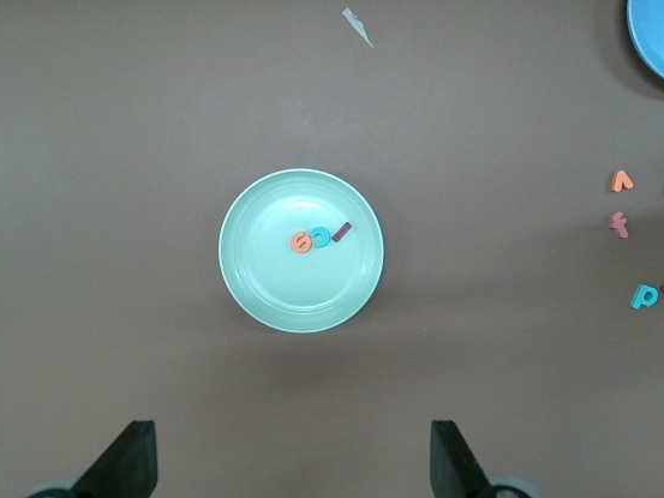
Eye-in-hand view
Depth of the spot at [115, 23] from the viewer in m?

around 0.551 meters

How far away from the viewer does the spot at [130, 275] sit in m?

around 0.584 meters

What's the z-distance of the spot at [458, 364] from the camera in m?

around 0.595 meters

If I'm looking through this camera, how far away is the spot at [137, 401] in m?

around 0.603 meters

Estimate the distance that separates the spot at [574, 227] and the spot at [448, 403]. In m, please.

around 0.272 meters

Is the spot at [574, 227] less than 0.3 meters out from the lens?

no

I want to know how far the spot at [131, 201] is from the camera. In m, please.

around 0.574 meters

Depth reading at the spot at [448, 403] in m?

around 0.601 meters

